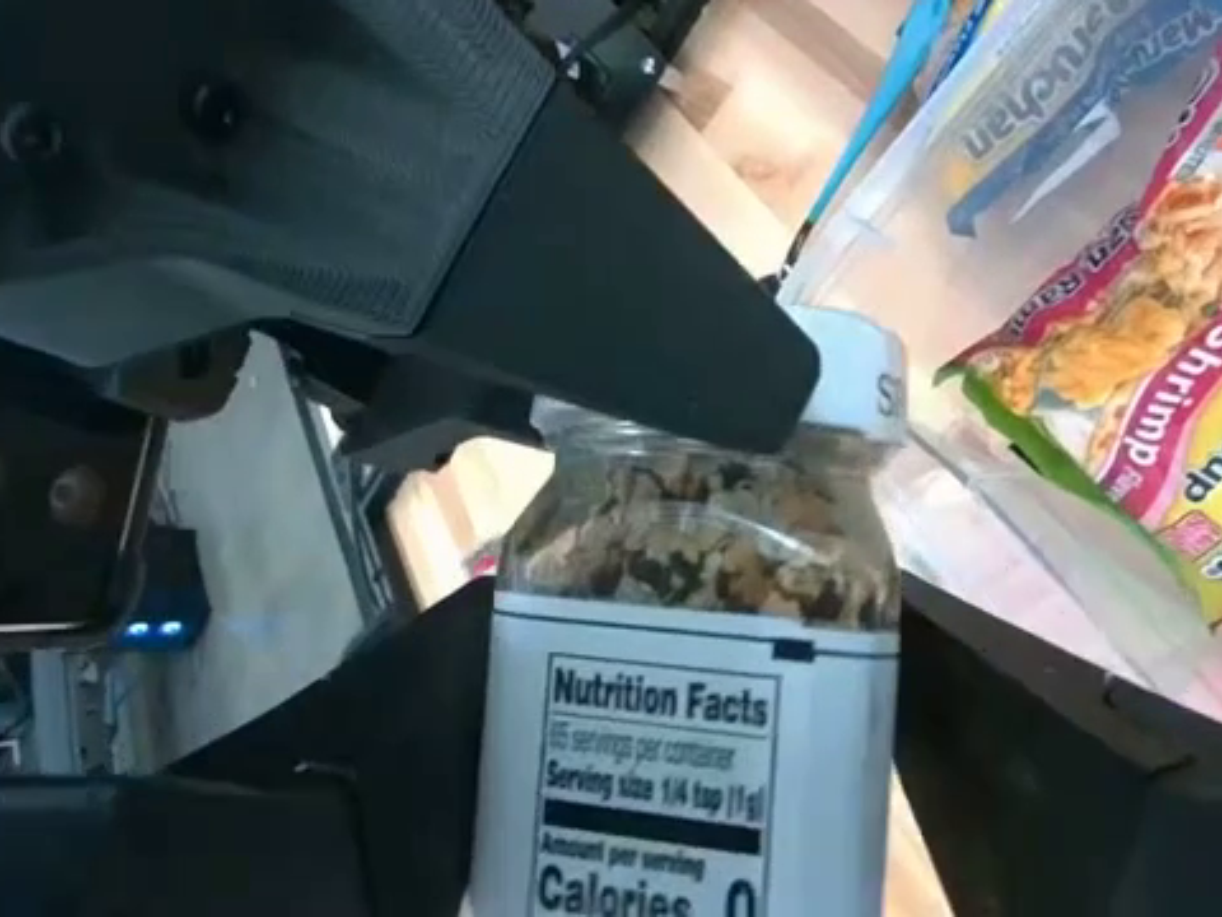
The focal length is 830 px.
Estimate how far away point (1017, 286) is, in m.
0.336
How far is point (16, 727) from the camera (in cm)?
308.0
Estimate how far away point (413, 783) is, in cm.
7.0
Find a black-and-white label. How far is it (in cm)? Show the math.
Location: (693, 635)
Edge pixels: (485, 754), (884, 787)
Apparent size = √((884 - 485)² + (787 - 754)²) = 400 px
Physical size ≈ 4.1 cm
Distance = focal length · physical size / apparent size = 830 · 4.1 / 400 = 8.5 cm
